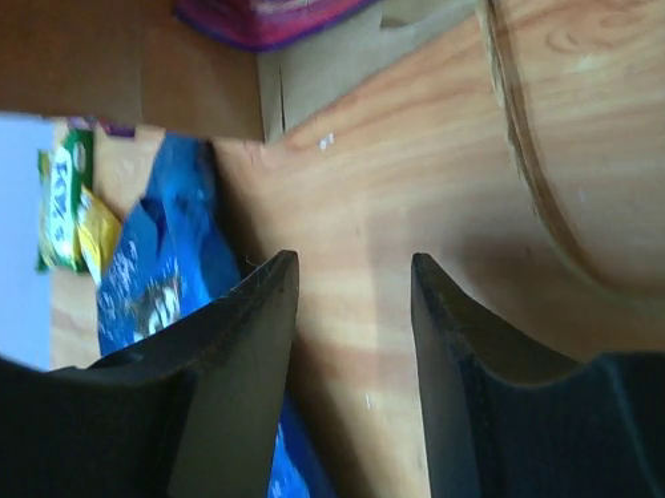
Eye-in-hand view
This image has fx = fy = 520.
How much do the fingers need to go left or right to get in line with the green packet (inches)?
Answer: left by 11.0 in
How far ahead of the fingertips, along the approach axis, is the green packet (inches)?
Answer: 9.7 in
